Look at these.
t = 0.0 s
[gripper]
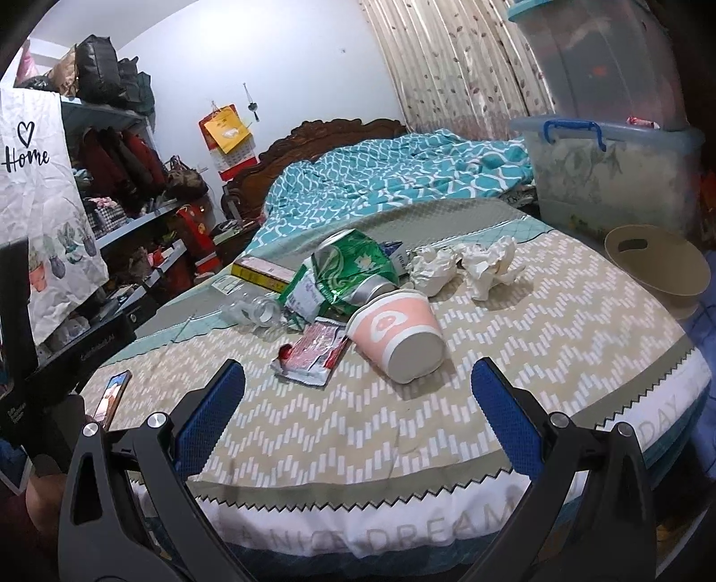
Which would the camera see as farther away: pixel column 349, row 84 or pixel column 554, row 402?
pixel column 349, row 84

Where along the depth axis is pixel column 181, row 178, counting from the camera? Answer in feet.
5.8

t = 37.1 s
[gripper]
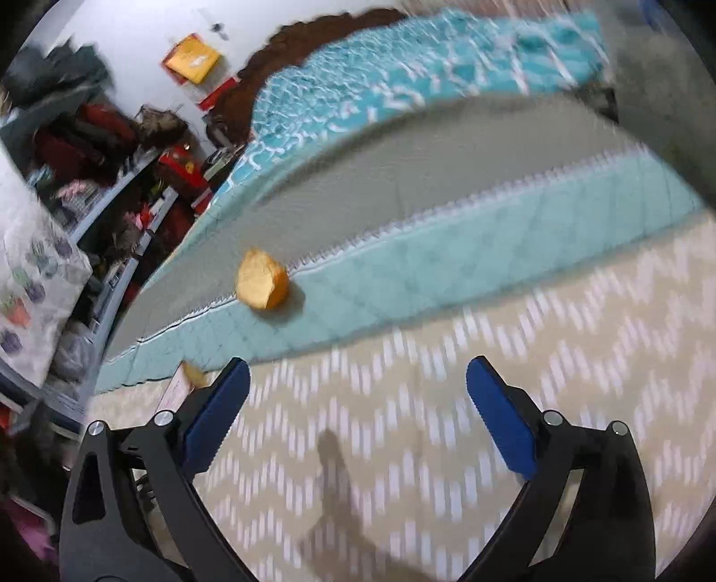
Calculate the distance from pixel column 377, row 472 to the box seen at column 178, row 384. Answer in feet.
0.6

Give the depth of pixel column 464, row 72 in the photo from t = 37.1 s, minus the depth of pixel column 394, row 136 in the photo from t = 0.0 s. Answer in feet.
-6.3

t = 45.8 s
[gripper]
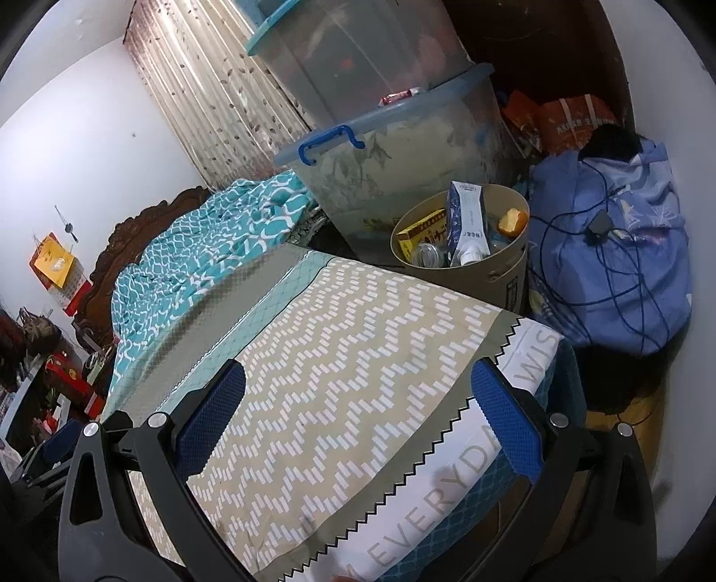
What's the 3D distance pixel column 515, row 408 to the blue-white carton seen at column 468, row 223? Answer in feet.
1.0

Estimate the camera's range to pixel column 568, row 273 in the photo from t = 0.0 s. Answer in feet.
0.9

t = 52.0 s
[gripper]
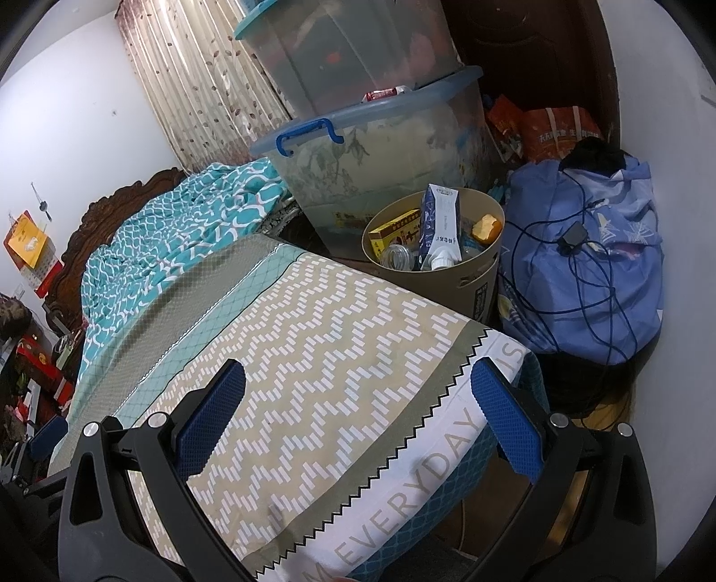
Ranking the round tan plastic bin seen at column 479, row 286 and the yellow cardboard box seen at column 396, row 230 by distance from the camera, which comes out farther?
yellow cardboard box

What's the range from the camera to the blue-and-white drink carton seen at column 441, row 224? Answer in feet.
1.1

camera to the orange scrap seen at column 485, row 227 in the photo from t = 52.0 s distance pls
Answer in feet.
1.2

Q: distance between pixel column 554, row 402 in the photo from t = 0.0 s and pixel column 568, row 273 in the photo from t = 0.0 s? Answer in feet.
0.6

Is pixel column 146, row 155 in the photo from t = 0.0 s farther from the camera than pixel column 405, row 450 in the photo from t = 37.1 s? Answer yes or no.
yes

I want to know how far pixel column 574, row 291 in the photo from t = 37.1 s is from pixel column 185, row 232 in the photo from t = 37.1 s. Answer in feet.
7.2

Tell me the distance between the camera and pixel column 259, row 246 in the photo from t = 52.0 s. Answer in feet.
1.7

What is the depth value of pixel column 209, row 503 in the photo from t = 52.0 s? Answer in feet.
0.6

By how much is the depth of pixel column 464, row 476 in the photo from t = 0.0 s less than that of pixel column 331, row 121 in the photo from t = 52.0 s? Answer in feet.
0.8

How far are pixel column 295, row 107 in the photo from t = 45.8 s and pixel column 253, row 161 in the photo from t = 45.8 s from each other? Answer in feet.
2.0

